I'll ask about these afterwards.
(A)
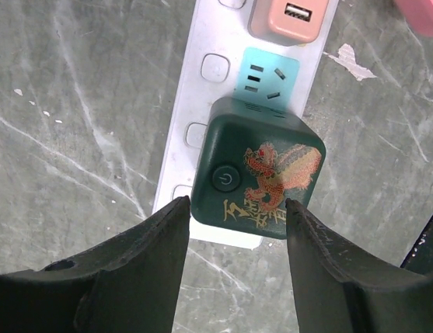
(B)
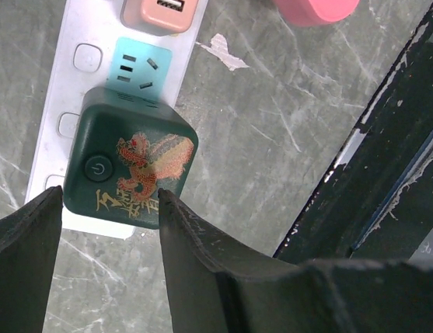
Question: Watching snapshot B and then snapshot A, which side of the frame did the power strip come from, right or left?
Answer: Left

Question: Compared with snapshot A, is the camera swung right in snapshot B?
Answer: Yes

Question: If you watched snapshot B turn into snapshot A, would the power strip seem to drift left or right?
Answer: Right

